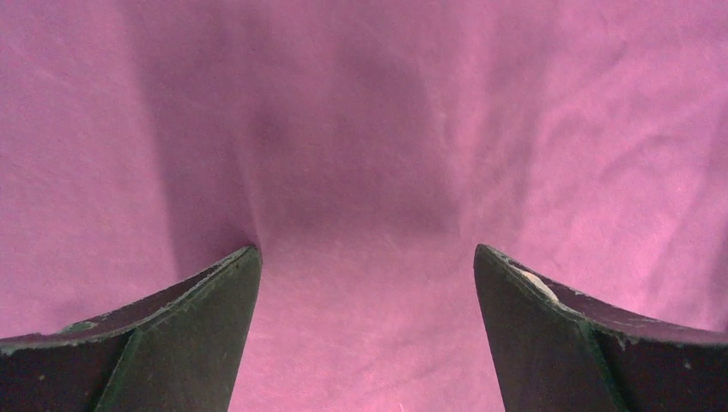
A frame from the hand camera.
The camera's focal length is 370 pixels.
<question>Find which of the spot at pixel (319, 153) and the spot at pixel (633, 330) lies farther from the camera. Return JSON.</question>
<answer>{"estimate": "spot at pixel (319, 153)"}</answer>
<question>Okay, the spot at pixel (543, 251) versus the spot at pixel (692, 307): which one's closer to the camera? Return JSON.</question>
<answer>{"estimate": "spot at pixel (543, 251)"}</answer>
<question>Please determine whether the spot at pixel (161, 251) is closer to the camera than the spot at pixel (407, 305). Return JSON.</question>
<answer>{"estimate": true}</answer>
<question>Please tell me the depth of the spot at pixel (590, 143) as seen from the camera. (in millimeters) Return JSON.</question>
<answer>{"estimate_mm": 154}</answer>
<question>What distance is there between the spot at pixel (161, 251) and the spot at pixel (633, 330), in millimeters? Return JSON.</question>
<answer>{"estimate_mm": 153}</answer>
